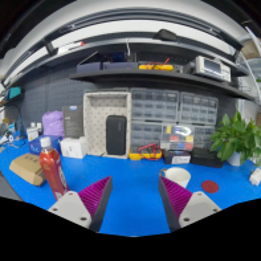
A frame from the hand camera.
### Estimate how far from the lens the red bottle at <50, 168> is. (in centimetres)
The red bottle at <50, 168> sits about 23.3 centimetres away.

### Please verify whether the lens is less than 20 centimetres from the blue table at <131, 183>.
no

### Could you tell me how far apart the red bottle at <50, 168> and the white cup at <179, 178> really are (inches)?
Approximately 16.4 inches.

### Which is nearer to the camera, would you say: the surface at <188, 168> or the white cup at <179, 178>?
Going with the white cup at <179, 178>.

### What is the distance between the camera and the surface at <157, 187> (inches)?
That's 15.7 inches.

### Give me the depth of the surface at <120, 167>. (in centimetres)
Roughly 54.0 centimetres from the viewpoint.

